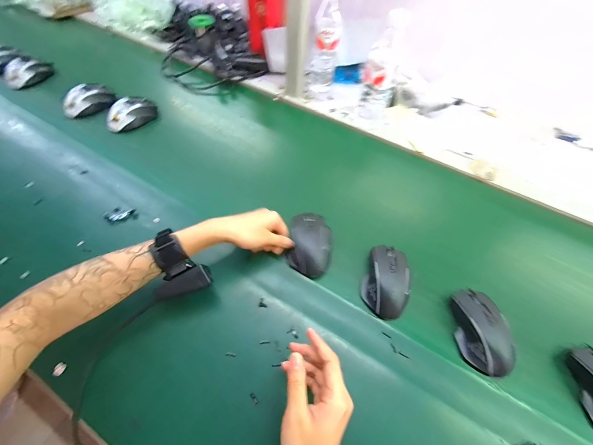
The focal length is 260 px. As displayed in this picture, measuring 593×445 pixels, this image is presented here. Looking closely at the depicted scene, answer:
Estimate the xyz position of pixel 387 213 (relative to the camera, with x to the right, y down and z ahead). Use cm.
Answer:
(31.7, -3.0, 89.4)

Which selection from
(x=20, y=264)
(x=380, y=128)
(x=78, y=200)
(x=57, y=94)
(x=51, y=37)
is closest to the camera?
(x=20, y=264)

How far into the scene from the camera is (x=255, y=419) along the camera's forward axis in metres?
0.309

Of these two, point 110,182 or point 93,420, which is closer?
point 93,420

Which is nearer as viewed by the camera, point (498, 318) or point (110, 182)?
point (498, 318)

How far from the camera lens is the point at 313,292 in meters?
0.394

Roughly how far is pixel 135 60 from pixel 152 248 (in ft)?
2.930

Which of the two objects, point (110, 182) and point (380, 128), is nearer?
point (110, 182)

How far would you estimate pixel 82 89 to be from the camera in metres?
0.615

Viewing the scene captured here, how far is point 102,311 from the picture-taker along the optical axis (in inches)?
12.64

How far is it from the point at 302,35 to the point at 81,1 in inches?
35.56

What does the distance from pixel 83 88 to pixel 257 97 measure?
0.416 m

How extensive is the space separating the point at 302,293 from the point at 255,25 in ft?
2.368

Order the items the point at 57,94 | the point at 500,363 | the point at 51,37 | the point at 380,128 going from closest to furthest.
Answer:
the point at 500,363, the point at 380,128, the point at 57,94, the point at 51,37

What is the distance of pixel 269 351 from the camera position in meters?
0.354

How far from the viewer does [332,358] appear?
0.280 meters

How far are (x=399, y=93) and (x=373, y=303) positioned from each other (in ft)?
1.886

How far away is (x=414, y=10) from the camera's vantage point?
26.50 inches

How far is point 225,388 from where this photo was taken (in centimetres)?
32.8

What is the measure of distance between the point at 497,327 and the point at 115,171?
0.701 m

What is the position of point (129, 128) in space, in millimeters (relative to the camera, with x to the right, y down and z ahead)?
(-389, -218, 596)

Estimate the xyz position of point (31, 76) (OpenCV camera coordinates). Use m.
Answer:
(-0.685, -0.377, 0.662)

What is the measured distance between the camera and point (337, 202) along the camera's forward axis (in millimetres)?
918
